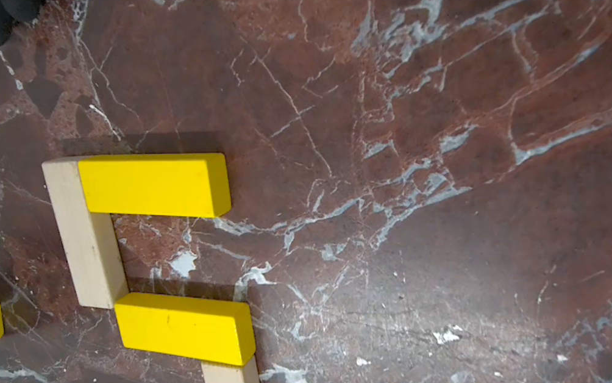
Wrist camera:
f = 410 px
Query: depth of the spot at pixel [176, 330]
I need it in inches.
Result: The depth is 10.3 inches.
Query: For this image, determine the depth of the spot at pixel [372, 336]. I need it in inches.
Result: It's roughly 8.6 inches from the lens.
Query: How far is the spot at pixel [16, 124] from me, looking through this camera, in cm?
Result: Maybe 29.5 centimeters.
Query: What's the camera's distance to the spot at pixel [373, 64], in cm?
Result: 17.9 centimeters, roughly.
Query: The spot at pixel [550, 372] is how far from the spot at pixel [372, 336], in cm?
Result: It comes to 8.7 centimeters.
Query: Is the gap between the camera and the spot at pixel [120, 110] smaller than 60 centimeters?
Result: Yes.
